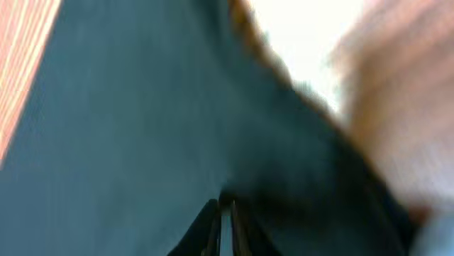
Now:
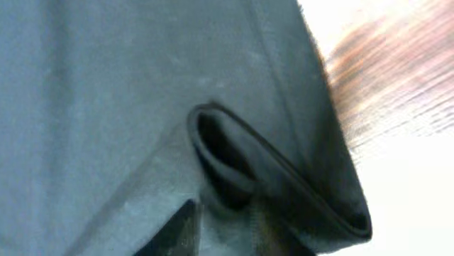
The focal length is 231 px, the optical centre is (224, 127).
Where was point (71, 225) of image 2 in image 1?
out of view
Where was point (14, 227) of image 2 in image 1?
out of view
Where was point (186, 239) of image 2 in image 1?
on the gripper
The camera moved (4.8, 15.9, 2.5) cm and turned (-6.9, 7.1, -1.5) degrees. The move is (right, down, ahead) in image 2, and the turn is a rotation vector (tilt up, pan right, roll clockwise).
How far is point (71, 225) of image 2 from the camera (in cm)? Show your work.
Match in image 1: out of view, so can't triangulate
Estimated depth ≈ 17.5 cm
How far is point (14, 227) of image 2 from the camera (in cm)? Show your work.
Match in image 1: out of view, so can't triangulate
Estimated depth ≈ 20.9 cm
